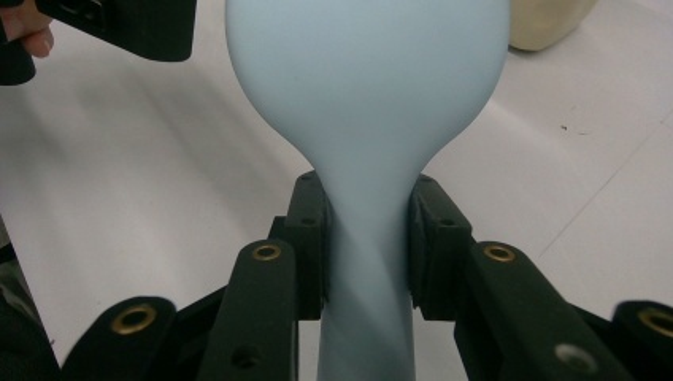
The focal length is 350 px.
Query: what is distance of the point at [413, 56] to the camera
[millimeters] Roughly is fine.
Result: Approx. 73 millimeters
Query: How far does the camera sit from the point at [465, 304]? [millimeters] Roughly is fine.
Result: Approx. 72 millimeters
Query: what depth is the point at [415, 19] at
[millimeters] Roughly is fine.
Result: Approx. 70 millimeters
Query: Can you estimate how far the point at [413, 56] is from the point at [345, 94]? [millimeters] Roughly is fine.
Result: Approx. 17 millimeters
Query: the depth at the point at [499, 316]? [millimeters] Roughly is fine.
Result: Approx. 56 millimeters
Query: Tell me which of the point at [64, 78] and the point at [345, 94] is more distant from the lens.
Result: The point at [64, 78]
